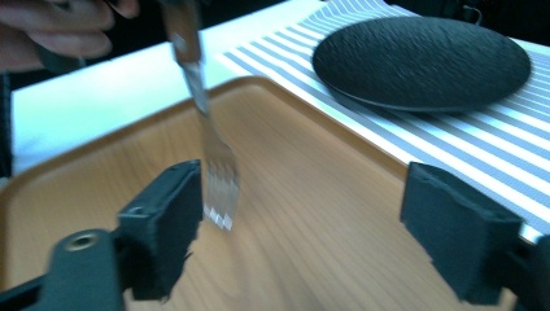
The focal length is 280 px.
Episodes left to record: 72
Compared with the point at x=199, y=261, is the point at x=236, y=87 closer to the camera? (yes/no) No
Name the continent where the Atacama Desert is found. South America.
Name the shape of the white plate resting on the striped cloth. The plate is black, and it's round.
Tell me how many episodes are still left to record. There are 72 episodes left to record.
Depth reading at the point at x=208, y=287? Give it in inches. 7 inches
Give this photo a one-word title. Tableware
How far from the camera would you say the fork at x=212, y=161 is? Give it in inches. 10 inches
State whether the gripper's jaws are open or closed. Open.
